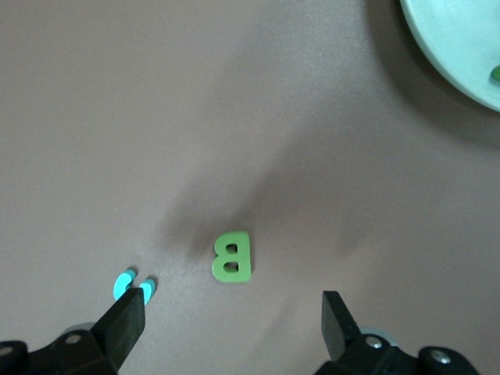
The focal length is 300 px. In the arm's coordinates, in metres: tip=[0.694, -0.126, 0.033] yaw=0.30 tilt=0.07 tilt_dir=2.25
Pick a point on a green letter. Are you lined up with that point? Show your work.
Green letter: pixel (231, 267)
Going straight down, the gripper lands at: (238, 283)
Offset right in the picture ≈ -0.004 m
Offset up in the picture ≈ 0.012 m
Picture right, in the arm's axes = (cos(yaw), sin(yaw)) = (cos(0.30), sin(0.30)) = (0.955, 0.296)
Picture up, in the arm's axes = (-sin(yaw), cos(yaw)) = (-0.296, 0.955)
Move = offset right × picture right + offset up × picture up = -0.004 × (0.955, 0.296) + 0.012 × (-0.296, 0.955) = (-0.007, 0.010) m
Target = tip + move = (0.694, -0.126) + (-0.007, 0.010) = (0.687, -0.116) m
Length of the move = √((-0.007)² + 0.010²) = 0.012 m
Lined up (within 0.02 m)? 0.012 < 0.02, so yes
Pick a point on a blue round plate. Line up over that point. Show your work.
Blue round plate: pixel (455, 31)
Going straight down, the gripper lands at: (238, 283)
Offset right in the picture ≈ 0.138 m
Offset up in the picture ≈ 0.157 m
Picture right, in the arm's axes = (cos(yaw), sin(yaw)) = (cos(0.30), sin(0.30)) = (0.955, 0.296)
Picture up, in the arm's axes = (-sin(yaw), cos(yaw)) = (-0.296, 0.955)
Move = offset right × picture right + offset up × picture up = 0.138 × (0.955, 0.296) + 0.157 × (-0.296, 0.955) = (0.085, 0.191) m
Target = tip + move = (0.694, -0.126) + (0.085, 0.191) = (0.779, 0.065) m
Length of the move = √(0.085² + 0.191²) = 0.209 m
Lined up to begin with (within 0.02 m)? 0.209 ≥ 0.02, so no
